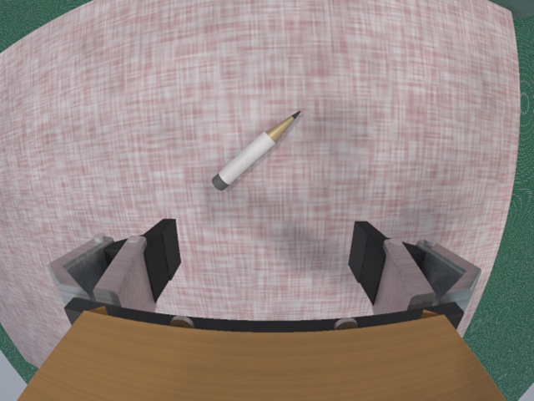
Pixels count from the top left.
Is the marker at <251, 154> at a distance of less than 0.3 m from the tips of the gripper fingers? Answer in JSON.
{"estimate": true}

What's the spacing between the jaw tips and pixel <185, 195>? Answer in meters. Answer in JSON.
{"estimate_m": 0.151}

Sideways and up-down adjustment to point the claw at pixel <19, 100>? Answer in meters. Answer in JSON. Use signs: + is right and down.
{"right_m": -0.315, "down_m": -0.111}

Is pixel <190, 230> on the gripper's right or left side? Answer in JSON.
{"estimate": "left"}

